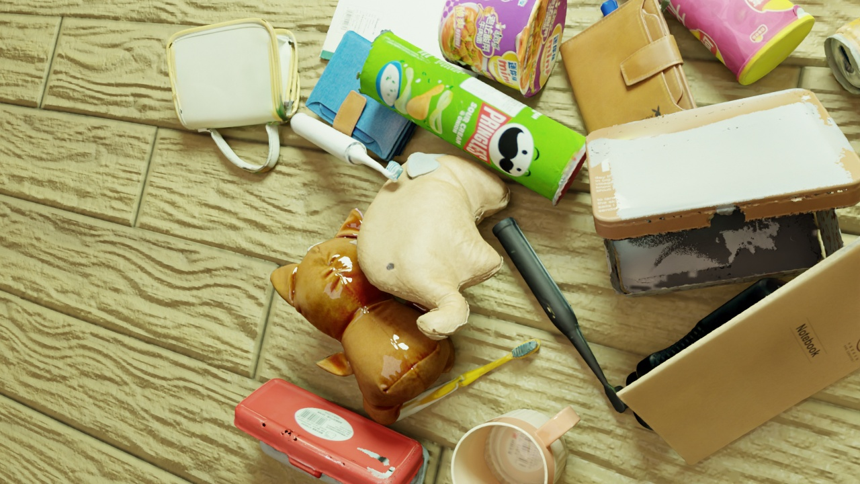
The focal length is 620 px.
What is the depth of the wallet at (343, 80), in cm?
69.3
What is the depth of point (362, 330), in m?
0.562
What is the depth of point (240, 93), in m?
0.735
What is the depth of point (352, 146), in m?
0.646
